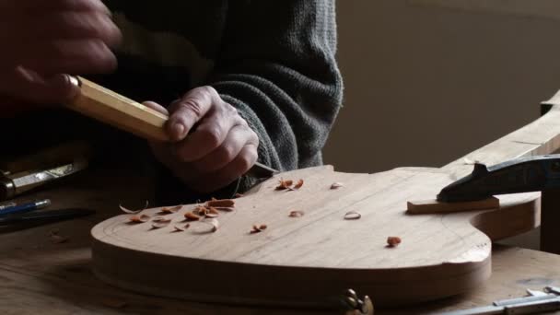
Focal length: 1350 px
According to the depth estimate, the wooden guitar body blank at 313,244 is 1.2 meters from the camera.
